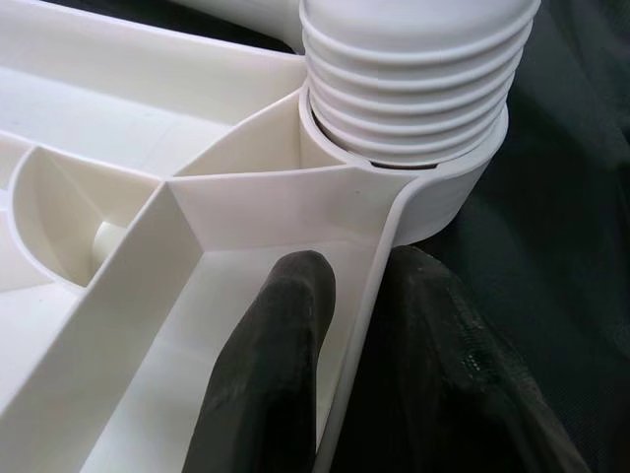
Prompt: Tell me if the spot at (596, 202) is nearer to the camera than 30 centimetres. Answer yes or no.
Response: Yes

Prompt: Checking: how far is the spot at (260, 212) from my camera right now?
Response: 11.9 centimetres

Prompt: what's the real distance the spot at (260, 212) to the spot at (319, 67)
Response: 4.8 centimetres

Prompt: The spot at (435, 362) — depth?
Response: 6.1 centimetres

Prompt: Determine whether the spot at (609, 193) or the spot at (71, 347) is closer to the camera.
Response: The spot at (71, 347)

Prompt: Estimate depth: the spot at (431, 284).
Response: 7.3 centimetres

